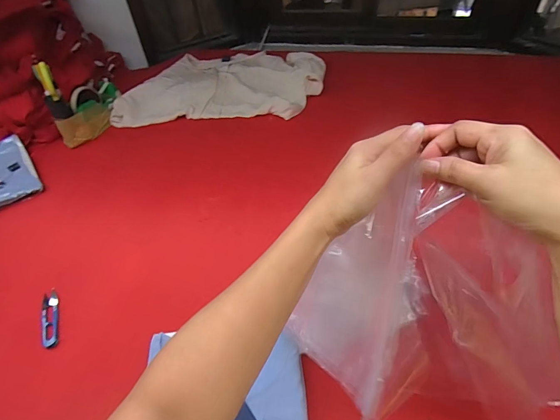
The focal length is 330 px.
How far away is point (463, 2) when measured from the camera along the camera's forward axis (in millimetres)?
1149

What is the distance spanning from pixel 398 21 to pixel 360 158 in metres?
1.222

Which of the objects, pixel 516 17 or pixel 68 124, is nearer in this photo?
pixel 68 124

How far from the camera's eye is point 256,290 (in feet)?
0.923

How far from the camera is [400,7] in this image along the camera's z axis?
1238mm

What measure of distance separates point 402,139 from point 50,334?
0.569 m

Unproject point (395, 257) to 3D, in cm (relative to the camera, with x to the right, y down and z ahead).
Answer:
(11.9, 4.9, 34.2)

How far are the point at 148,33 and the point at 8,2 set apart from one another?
470mm

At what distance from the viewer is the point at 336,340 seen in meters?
0.357

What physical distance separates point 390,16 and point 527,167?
1257 mm

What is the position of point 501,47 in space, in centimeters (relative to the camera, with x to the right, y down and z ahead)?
(74.6, -55.0, 111.7)

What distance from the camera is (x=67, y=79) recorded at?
84.7 cm

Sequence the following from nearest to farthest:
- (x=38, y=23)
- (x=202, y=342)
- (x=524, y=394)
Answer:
(x=202, y=342) < (x=524, y=394) < (x=38, y=23)

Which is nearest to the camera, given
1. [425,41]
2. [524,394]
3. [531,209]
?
[531,209]

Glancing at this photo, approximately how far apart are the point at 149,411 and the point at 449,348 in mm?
361

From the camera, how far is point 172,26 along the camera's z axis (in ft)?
4.732

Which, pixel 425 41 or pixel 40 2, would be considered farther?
pixel 425 41

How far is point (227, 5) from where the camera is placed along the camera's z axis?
4.266ft

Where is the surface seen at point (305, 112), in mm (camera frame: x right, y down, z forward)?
(64, -248, 842)

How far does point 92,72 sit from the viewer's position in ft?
3.066

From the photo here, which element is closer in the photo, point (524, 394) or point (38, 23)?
point (524, 394)

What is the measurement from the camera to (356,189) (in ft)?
0.926

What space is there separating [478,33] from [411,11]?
0.829ft
